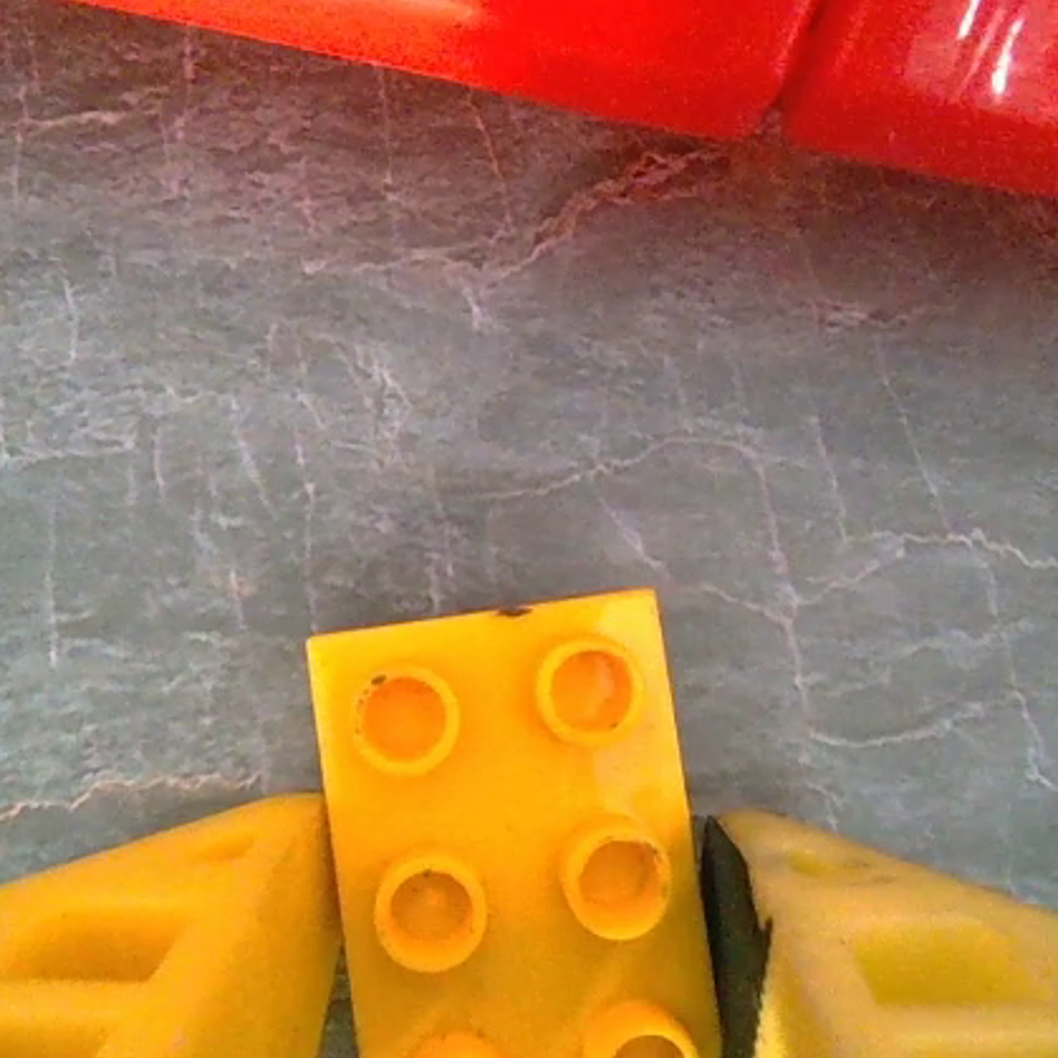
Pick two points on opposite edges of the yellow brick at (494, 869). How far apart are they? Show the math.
True span ≈ 3.1 cm
Edge pixels: (340, 889), (696, 845)
Apparent span = √((696 − 340)² + (889 − 845)²) = 359 px
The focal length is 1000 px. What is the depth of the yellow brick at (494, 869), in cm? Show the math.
Distance from the camera = focal length × true span / apparent span = 1000 × 3.1 / 359 = 8.6 cm
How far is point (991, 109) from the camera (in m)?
0.071
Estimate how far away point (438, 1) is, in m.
0.070
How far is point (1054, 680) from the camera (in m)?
0.102
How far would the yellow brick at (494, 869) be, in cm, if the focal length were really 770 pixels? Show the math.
Distance from the camera = focal length × true span / apparent span = 770 × 3.1 / 359 = 6.6 cm
